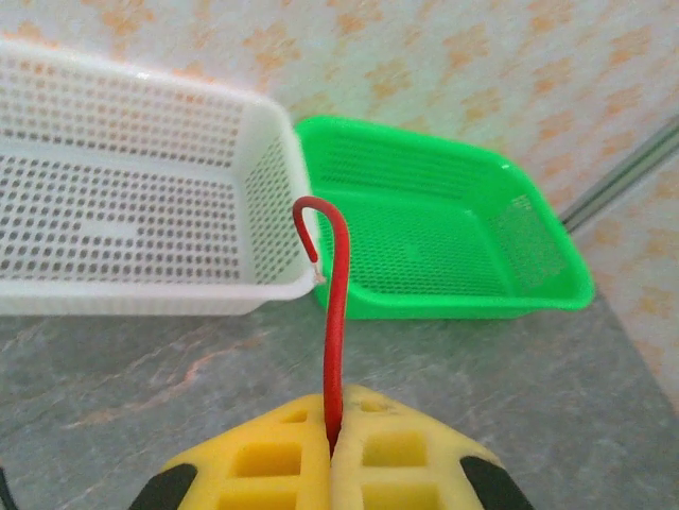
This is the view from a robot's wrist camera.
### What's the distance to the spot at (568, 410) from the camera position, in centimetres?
I'd say 50.9 centimetres.

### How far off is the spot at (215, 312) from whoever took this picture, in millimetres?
393 millimetres from the camera.

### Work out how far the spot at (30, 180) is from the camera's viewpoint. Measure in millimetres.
412 millimetres from the camera.

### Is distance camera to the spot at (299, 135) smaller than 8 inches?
no

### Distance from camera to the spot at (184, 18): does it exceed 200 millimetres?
yes

